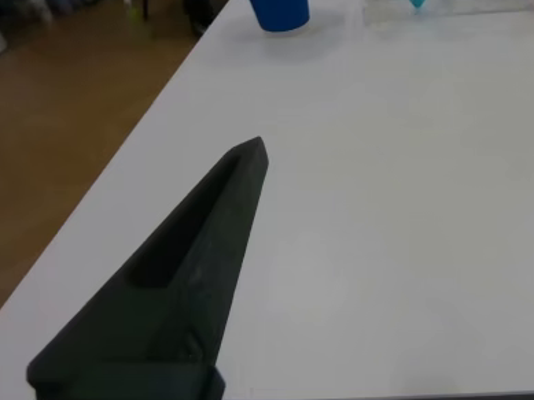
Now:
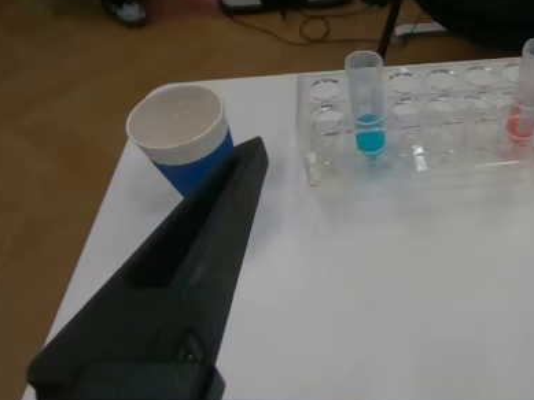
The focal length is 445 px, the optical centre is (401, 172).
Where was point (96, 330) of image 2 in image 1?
on the gripper
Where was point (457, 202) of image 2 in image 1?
[489, 30]
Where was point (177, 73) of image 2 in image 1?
hidden
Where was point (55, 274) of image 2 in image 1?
hidden
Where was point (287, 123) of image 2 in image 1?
out of view
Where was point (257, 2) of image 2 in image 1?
hidden
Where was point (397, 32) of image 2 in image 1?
hidden
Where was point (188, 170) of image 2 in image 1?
out of view
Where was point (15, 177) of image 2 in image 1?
[109, 155]
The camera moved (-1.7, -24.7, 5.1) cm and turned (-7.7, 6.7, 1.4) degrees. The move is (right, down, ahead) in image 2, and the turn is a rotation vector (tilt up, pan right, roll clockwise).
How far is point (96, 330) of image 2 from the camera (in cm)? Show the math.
In image 1: it moves with the camera, so can't triangulate
Depth by eye: about 7.2 cm
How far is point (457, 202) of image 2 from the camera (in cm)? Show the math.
In image 1: (489, 30)
Lens distortion: small
Corrected for the turn = (489, 30) rotated by (7.7, -6.7, -1.4) degrees = (435, -38)
Shift in y = -38 - 202 = -240 px
Pixels from centre = -38 - 172 = -210 px
Depth = (focal length * move down - pixels from centre * move ahead) / shift = (445 * (-24.7) - (-210) * 5.1) / (-240) = (-10991.5 - (-1071)) / (-240) = -9920.5 / (-240) = 41.3 cm
